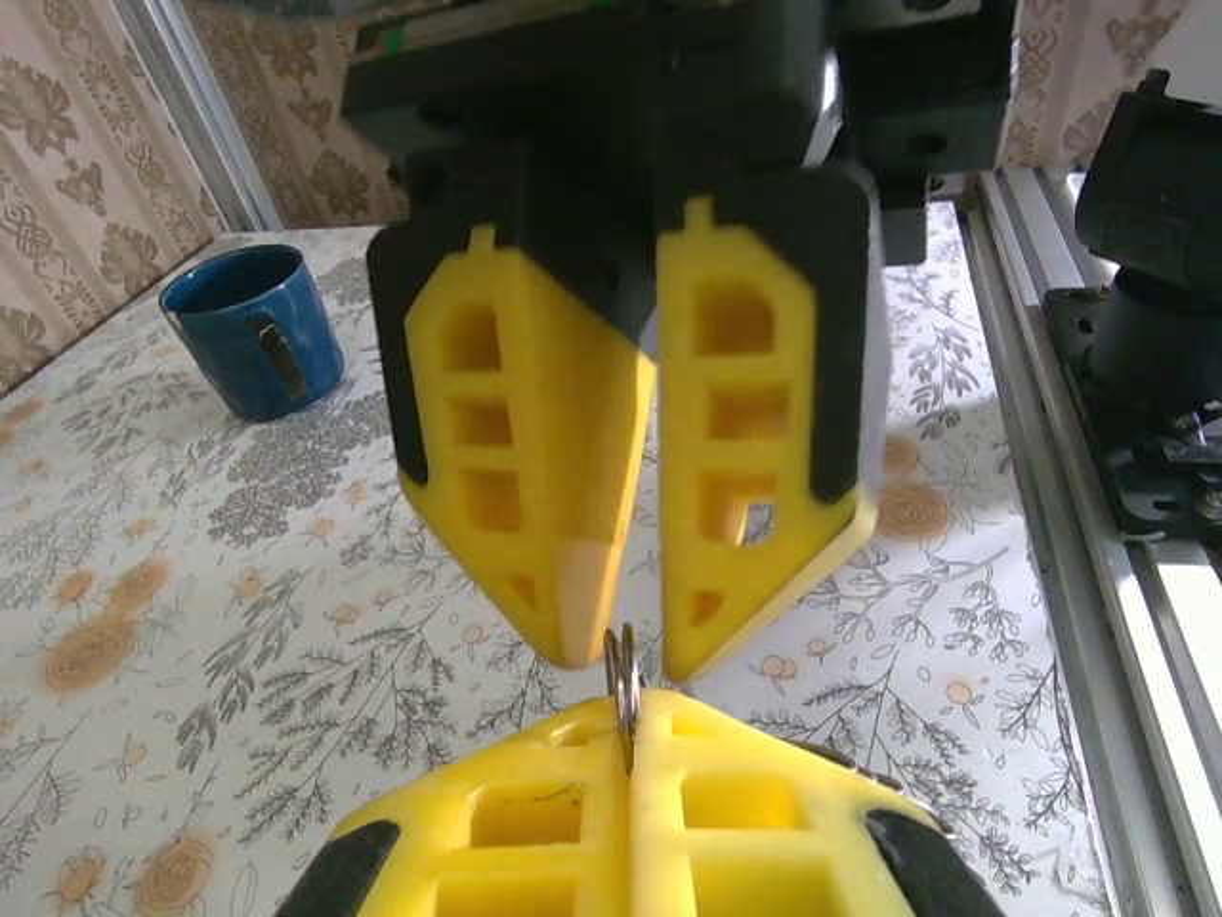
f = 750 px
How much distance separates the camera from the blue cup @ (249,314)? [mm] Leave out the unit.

432

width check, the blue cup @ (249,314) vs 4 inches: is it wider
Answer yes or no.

No.

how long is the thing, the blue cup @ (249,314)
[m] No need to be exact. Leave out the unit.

0.12

